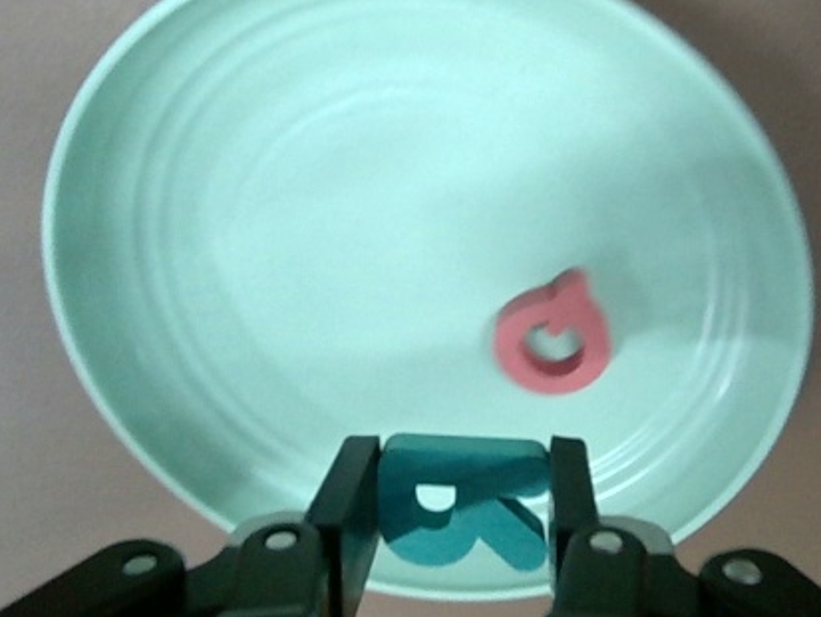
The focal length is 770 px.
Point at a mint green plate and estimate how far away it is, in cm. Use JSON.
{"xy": [360, 136], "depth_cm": 20.6}
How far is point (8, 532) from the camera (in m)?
0.291
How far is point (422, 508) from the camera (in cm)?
15.1
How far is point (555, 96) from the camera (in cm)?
19.5
